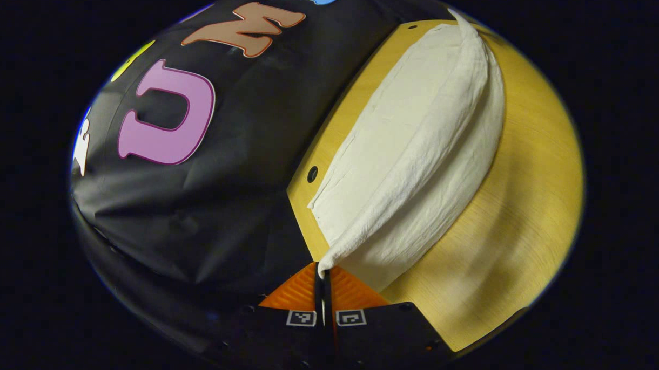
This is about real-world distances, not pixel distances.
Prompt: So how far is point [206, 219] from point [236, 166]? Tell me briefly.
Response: The distance is about 20.9 centimeters.

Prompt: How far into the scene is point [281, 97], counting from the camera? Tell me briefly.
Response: I'd say 43.3 centimeters.

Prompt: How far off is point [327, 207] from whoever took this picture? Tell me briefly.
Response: 36.8 centimeters or so.

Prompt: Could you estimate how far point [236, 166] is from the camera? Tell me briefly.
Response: It's roughly 44.3 centimeters from the lens.

